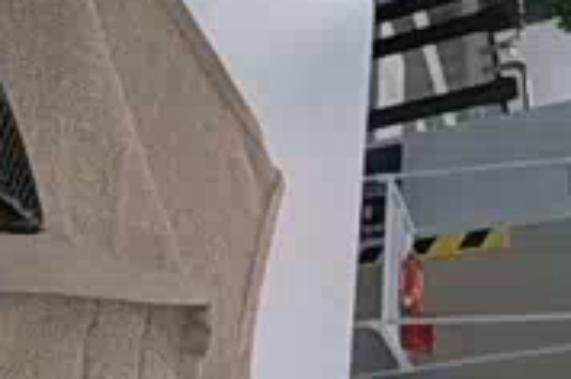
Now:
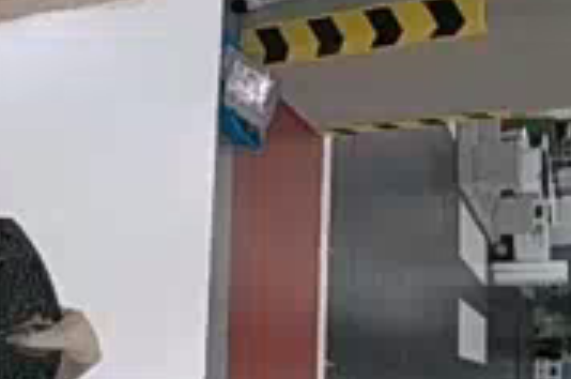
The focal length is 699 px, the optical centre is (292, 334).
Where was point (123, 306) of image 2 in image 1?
out of view
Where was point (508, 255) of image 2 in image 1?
out of view
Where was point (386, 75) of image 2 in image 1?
out of view
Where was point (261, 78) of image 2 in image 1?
out of view
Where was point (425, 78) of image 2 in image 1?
out of view
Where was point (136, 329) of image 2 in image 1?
out of view
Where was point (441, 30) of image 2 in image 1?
out of view
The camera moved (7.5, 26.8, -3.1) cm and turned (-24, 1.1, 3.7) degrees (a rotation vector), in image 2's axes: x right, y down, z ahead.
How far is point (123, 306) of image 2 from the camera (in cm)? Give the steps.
In image 1: out of view, so can't triangulate
Depth ≈ 42.4 cm
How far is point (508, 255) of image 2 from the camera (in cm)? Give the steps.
In image 1: out of view, so can't triangulate
Depth ≈ 906.2 cm
